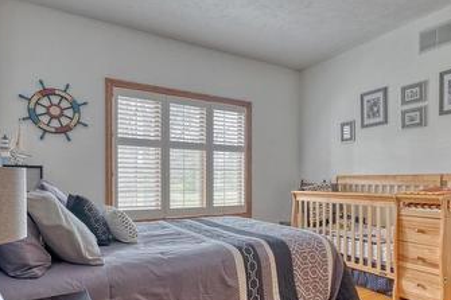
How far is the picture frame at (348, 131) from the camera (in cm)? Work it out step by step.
Endpoints: (347, 120), (347, 142)
Physical size ≈ 26.0 cm
Apparent size = 142 - 120 = 22 px
Focal length ≈ 320 px
Depth = focal length * physical size / apparent size = 320 * 26.0 / 22 = 378.2 cm
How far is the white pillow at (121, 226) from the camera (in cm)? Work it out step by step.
Endpoints: (111, 206), (127, 243)
Physical size ≈ 24.1 cm
Apparent size = sqrt((127 - 111)^2 + (243 - 206)^2) = 40 px
Depth = focal length * physical size / apparent size = 320 * 24.1 / 40 = 192.8 cm
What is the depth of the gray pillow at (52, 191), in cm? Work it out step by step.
Endpoints: (39, 183), (67, 200)
Physical size ≈ 19.6 cm
Apparent size = sqrt((67 - 39)^2 + (200 - 183)^2) = 33 px
Depth = focal length * physical size / apparent size = 320 * 19.6 / 33 = 190.1 cm
